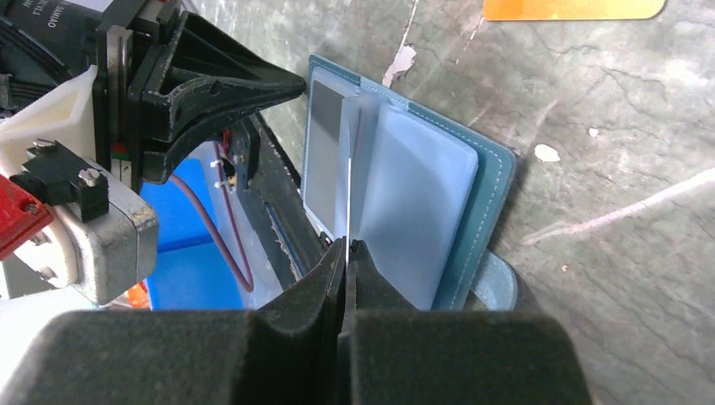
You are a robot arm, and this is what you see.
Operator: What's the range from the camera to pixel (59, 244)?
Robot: ~11.3 centimeters
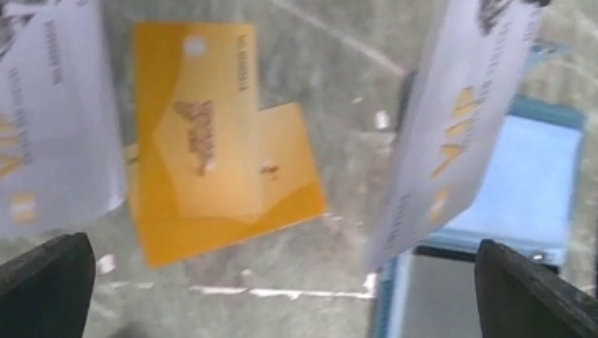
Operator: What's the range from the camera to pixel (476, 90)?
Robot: ~17.8 centimeters
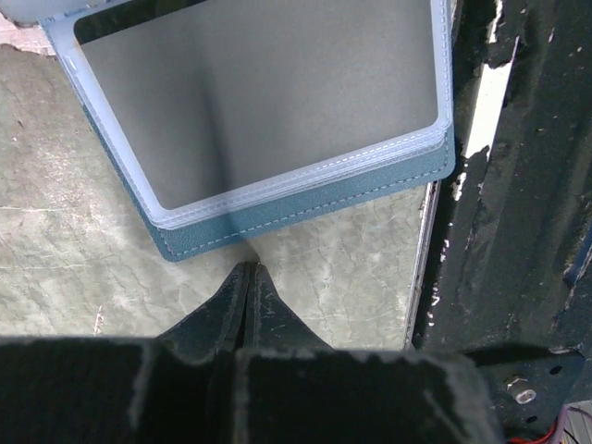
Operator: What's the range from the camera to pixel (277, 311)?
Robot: ~9.5 centimeters
